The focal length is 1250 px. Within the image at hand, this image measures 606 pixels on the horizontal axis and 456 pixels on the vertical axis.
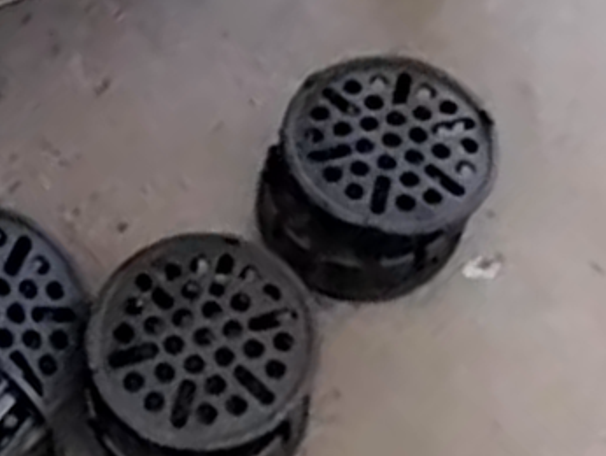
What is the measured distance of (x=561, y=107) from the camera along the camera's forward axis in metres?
0.87

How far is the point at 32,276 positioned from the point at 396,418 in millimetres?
238

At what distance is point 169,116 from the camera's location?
84.3 centimetres

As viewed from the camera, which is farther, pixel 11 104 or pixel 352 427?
pixel 11 104

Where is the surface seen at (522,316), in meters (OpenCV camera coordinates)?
(0.137, 0.055, 0.802)

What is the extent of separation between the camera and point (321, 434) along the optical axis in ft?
2.52

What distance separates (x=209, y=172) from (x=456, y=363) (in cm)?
19.9

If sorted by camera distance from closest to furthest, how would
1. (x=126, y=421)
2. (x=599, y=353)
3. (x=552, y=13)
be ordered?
(x=126, y=421), (x=599, y=353), (x=552, y=13)

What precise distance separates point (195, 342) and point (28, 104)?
23.1 centimetres

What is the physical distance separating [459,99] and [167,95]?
19.6 centimetres

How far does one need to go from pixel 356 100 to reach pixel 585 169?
16.3cm

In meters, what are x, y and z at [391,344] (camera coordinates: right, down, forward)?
(0.055, 0.073, 0.795)

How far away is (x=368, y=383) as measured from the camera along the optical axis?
784 mm

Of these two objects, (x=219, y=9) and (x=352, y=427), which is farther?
(x=219, y=9)

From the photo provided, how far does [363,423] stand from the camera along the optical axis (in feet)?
2.54

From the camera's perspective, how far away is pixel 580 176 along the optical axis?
33.25 inches

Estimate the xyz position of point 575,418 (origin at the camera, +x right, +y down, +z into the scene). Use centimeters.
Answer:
(16.2, 11.3, 77.3)

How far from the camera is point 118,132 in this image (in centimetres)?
84.4

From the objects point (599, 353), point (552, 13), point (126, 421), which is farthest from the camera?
point (552, 13)

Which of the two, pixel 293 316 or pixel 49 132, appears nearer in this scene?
pixel 293 316

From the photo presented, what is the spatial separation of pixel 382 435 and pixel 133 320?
6.55 inches

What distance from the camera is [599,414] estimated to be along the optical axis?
2.539ft

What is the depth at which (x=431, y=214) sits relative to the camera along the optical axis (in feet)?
2.53
